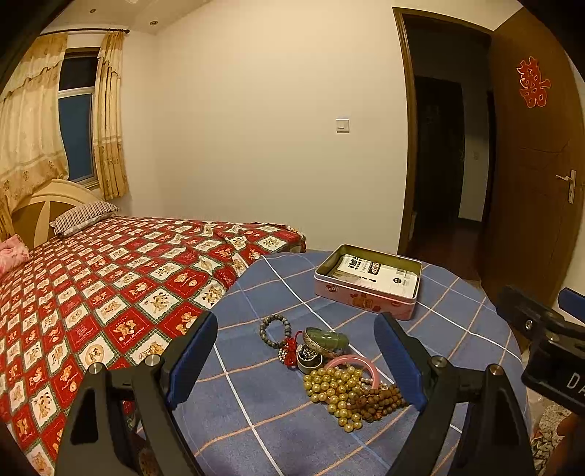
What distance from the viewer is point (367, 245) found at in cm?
162.2

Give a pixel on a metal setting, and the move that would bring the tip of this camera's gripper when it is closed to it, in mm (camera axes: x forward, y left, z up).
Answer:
[322,341], offset (155, -37, -85)

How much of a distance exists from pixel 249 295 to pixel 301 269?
0.145 meters

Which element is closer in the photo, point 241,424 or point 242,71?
point 241,424

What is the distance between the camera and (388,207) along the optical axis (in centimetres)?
144.7

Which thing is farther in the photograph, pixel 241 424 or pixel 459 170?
pixel 459 170

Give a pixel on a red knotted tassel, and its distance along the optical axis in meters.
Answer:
(291,348), 0.298 meters

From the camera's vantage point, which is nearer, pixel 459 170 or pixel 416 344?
pixel 416 344

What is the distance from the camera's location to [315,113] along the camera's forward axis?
133.6 centimetres

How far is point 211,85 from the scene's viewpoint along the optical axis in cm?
144.2

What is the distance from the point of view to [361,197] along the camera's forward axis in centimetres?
148.8

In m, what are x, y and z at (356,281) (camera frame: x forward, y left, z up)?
(0.468, -0.132, -0.063)

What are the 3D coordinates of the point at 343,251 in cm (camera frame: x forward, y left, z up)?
(53.5, -11.8, 0.2)

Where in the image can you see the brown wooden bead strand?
[380,399]

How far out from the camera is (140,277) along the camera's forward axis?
0.496m

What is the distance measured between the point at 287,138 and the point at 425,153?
2084 millimetres

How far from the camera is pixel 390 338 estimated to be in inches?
3.58

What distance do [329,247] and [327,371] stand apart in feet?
4.950

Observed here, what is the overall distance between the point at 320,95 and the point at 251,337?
1545 millimetres

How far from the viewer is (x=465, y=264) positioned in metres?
1.657
